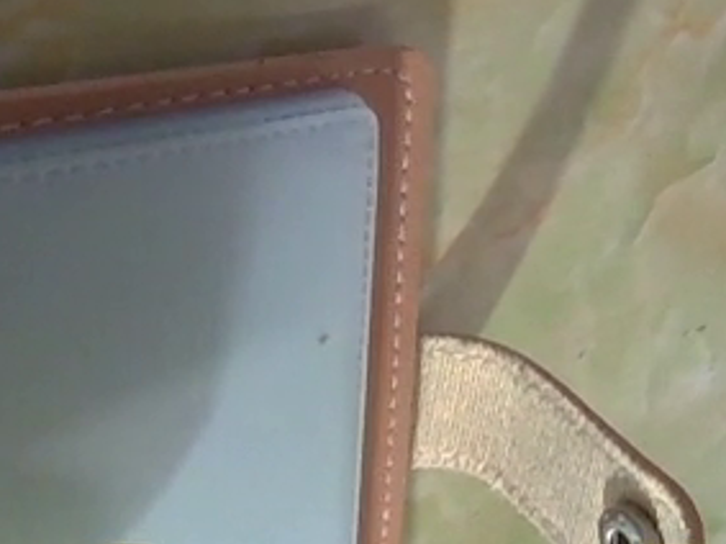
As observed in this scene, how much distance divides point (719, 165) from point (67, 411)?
14.0 centimetres

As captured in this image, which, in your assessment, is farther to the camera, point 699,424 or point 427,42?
point 699,424

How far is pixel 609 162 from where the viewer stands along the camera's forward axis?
0.531 ft

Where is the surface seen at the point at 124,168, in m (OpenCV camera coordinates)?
(-0.021, -0.009, 0.088)

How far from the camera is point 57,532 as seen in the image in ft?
0.313

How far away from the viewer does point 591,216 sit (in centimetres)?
16.3

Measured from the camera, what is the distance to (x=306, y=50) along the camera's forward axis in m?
0.112

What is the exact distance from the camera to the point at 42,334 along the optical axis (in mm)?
88

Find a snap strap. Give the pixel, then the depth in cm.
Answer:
(555, 452), 12.5 cm

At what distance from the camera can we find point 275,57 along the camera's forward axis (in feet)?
0.359

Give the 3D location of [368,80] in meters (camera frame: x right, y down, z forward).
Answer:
(0.001, -0.022, 0.117)

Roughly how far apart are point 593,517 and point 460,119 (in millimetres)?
53

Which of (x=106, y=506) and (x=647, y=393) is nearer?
(x=106, y=506)

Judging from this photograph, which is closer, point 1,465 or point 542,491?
point 1,465

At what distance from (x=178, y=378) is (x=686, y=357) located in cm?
13.6

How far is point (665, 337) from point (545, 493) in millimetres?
79

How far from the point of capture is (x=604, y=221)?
0.167 metres

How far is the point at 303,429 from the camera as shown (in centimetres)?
11.4
